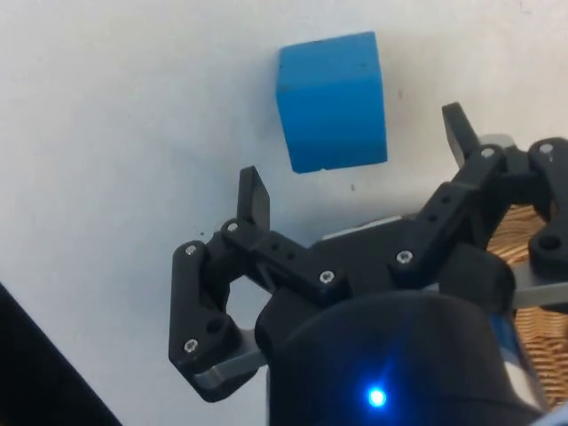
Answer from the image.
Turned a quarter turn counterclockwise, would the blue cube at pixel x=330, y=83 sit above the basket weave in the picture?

No.

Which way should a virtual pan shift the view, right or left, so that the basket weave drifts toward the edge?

Left.

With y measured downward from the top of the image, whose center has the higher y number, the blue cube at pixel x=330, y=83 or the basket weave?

The basket weave.

